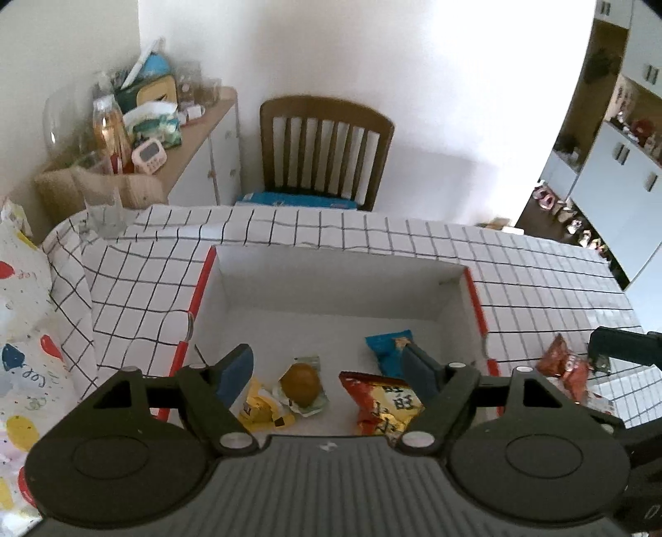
I need to know: is pixel (178, 97) nearer the camera than the wrapped brown bun seen at (301, 384) is? Yes or no? -> No
Who is nearer to the camera, the red snack bag seen at (565, 366) or the wooden chair seen at (325, 149)? -> red snack bag
What's the depth to pixel (277, 398) in centimeters? -> 28.7
When you look at this picture and think about how far things are from the camera, which would you say is nearer, the yellow packet seen at (259, 409) or the blue packet seen at (387, 349)? -> yellow packet
What's the camera's distance to the cluttered sideboard seen at (137, 136) in centimeters? -> 52.9
what depth is pixel (251, 202) at
Give it in centimeters. -> 99.8
